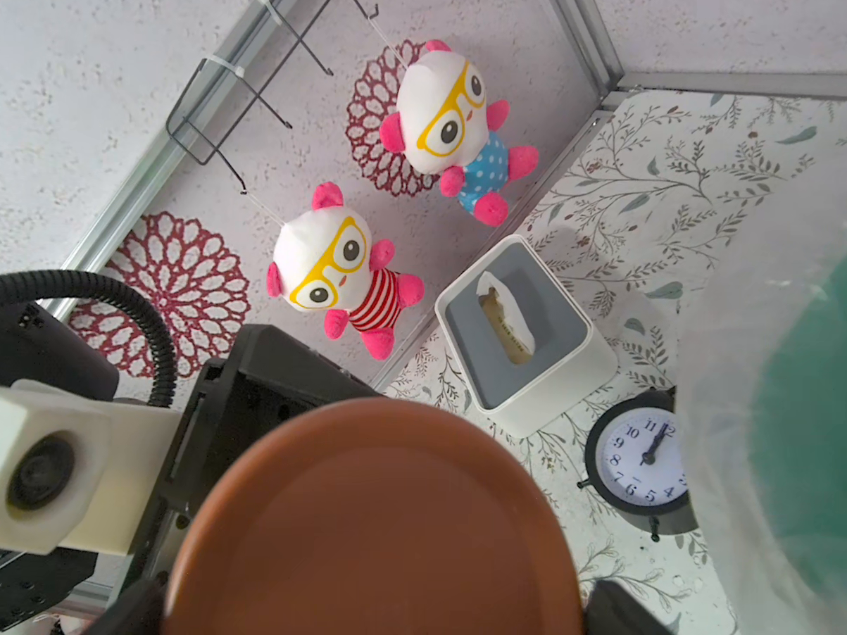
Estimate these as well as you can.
Would the brown-orange lid @ (x=372, y=587) need a longer hook than the clock @ (x=646, y=458) to pull it in to the camera?

no

With a horizontal ruler's zero at the left edge of the photo, which has the smaller reading, the clock @ (x=646, y=458) or the brown-orange lid @ (x=372, y=587)?

the brown-orange lid

Between the claim that the clock @ (x=646, y=458) is further left than the brown-orange lid @ (x=372, y=587) and the claim that the brown-orange lid @ (x=372, y=587) is further left than the clock @ (x=646, y=458), which is mistaken, the second claim or the first claim?

the first claim

